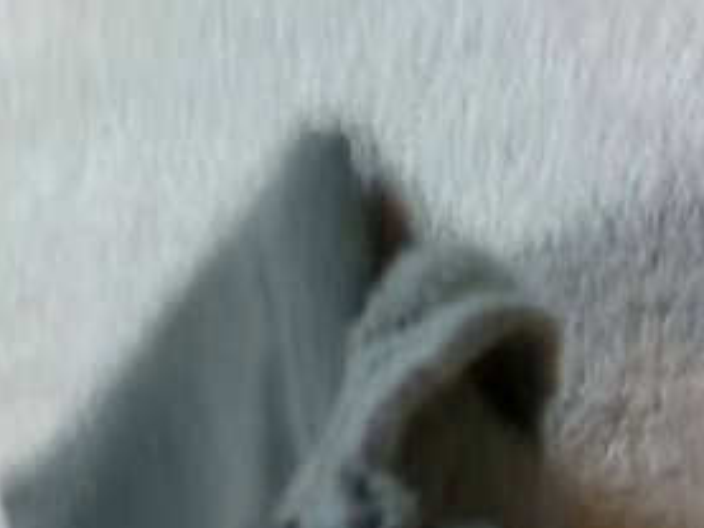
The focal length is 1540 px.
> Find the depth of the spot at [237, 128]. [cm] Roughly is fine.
36 centimetres
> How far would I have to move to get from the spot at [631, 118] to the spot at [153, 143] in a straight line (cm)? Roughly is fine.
14 centimetres
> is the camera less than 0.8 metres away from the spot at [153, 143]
Yes
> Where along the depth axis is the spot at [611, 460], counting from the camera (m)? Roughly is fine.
0.29 metres
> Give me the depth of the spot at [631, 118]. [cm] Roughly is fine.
29 centimetres
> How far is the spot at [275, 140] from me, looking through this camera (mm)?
354 millimetres
